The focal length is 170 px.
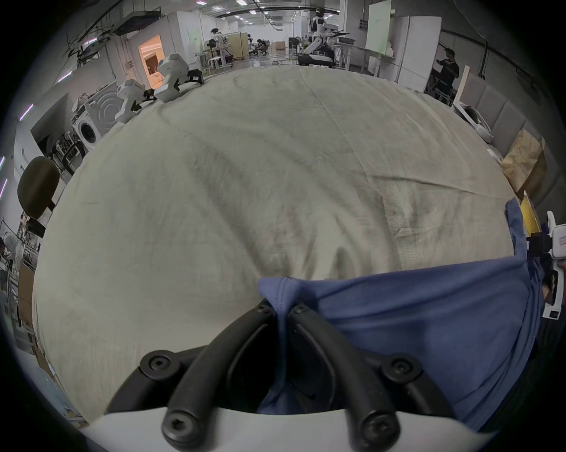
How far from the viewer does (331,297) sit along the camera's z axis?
0.326 feet

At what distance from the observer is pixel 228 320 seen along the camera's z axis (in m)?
0.084

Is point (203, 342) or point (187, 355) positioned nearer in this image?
point (187, 355)

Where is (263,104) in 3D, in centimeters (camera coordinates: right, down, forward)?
(-3.3, -20.3, 22.9)

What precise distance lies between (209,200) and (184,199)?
0.028 meters

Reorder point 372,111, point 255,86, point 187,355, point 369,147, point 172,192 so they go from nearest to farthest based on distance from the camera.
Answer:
point 187,355, point 172,192, point 369,147, point 372,111, point 255,86

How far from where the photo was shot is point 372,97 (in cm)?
27.7

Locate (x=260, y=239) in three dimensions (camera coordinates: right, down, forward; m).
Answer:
(-0.015, 0.008, 0.110)

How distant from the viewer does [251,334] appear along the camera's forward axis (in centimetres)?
6.6

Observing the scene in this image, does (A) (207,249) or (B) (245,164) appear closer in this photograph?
(A) (207,249)

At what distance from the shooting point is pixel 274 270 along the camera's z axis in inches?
3.90

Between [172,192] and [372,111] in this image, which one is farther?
[372,111]

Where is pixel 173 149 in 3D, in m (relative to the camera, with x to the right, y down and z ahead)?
(-0.144, -0.101, 0.176)

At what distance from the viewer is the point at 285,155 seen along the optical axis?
15.2cm

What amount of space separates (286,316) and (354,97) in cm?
39.8

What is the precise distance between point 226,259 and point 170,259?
4.6 centimetres

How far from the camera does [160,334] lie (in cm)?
7.8

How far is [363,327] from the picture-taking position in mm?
89

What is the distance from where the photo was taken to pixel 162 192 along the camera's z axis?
0.138 metres

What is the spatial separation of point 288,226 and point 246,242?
3.1 cm

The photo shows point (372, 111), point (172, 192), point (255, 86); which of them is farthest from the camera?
point (255, 86)

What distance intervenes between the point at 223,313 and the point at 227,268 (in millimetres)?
29

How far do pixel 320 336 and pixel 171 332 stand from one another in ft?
0.308
